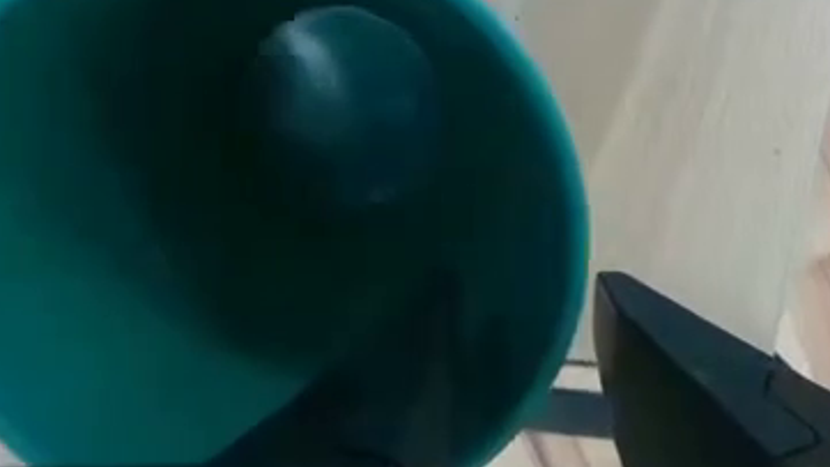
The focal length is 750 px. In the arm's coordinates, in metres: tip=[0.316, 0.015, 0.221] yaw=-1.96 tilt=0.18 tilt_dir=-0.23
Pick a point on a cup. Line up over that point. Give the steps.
Cup: pixel (249, 366)
Going straight down, the gripper lands at: (546, 302)
Gap right in the image ~ -0.047 m
Gap up in the image ~ -0.015 m
Image right, in the arm's axes = (cos(yaw), sin(yaw)) = (cos(-1.96), sin(-1.96)) = (-0.379, -0.925)
Image up, in the arm's axes = (-sin(yaw), cos(yaw)) = (0.925, -0.379)
Move = gap right * image right + gap up * image up = -0.047 * (-0.379, -0.925) + (-0.015) * (0.925, -0.379) = (0.004, 0.049) m
Target = tip + move = (0.316, 0.015) + (0.004, 0.049) = (0.320, 0.064) m
Length of the move = sqrt(0.004**2 + 0.049**2) = 0.049 m
Lined up before the move (within 0.02 m)? 0.049 >= 0.02, so no
